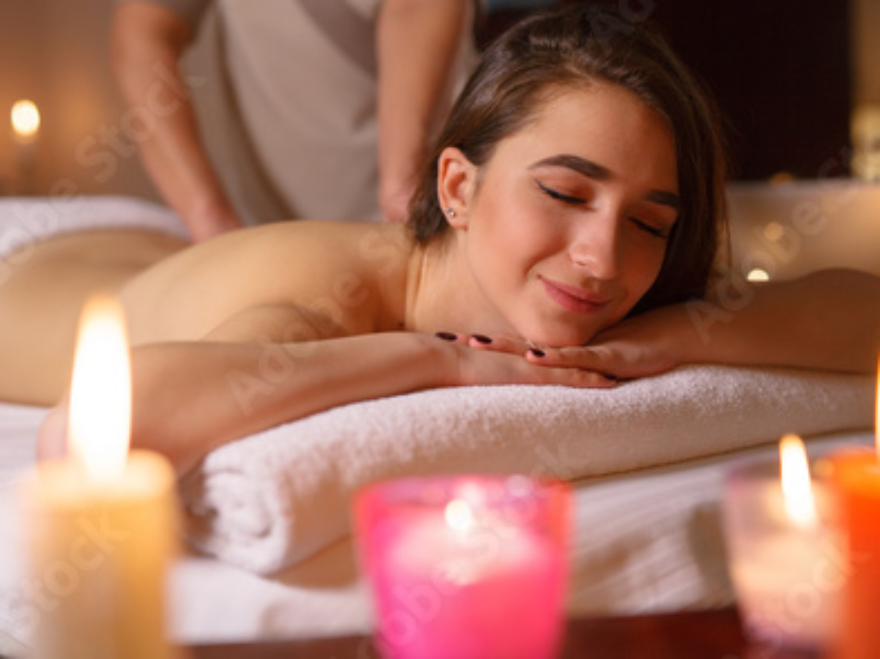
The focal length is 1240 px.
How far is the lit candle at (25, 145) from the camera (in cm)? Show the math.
Edge pixels: (25, 99), (25, 194)
True size ≈ 20.9 cm
Apparent size = 194 - 99 = 95 px
Depth = focal length × true size / apparent size = 1240 × 20.9 / 95 = 272.8 cm
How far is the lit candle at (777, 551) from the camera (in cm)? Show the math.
Edge pixels: (773, 455), (797, 647)
True size ≈ 7.9 cm
Apparent size = √((797 - 773)² + (647 - 455)²) = 193 px
Depth = focal length × true size / apparent size = 1240 × 7.9 / 193 = 50.8 cm
